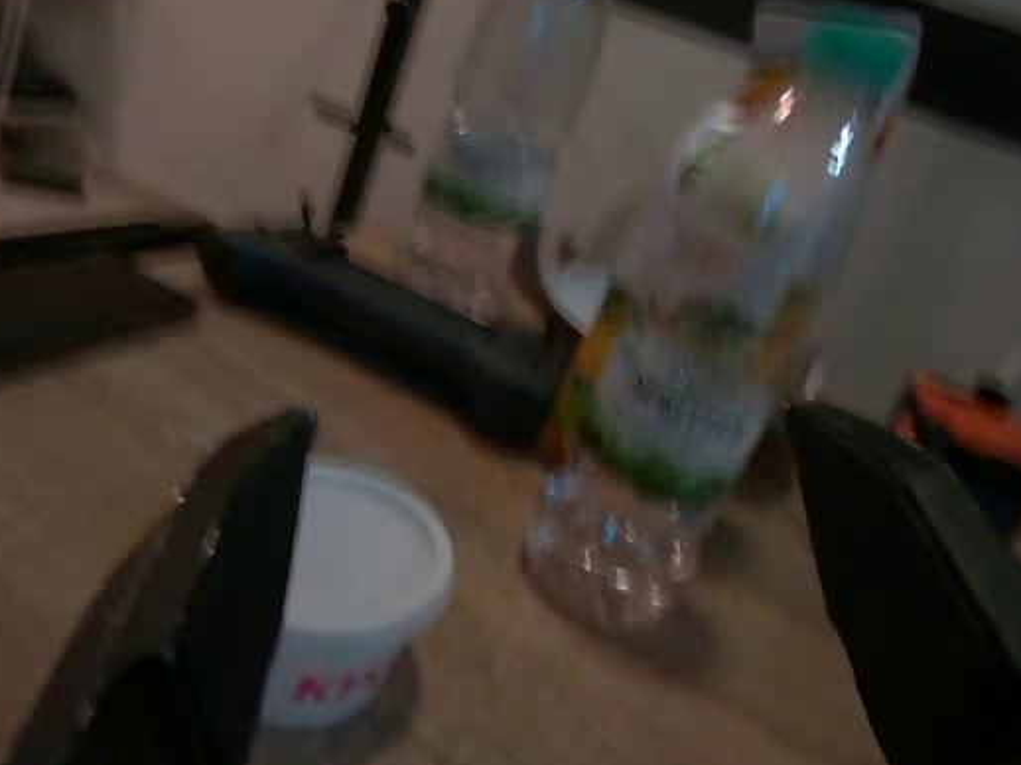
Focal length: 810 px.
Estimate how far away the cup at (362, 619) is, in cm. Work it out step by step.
Real span ≈ 6.7 cm
Edge pixels: (343, 721), (389, 477)
Apparent span = √((389 − 343)² + (721 − 477)²) = 248 px
Distance = focal length × real span / apparent span = 810 × 6.7 / 248 = 21.9 cm
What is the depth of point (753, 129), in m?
0.26
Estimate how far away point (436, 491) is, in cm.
33.6
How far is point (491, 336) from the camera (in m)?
0.42
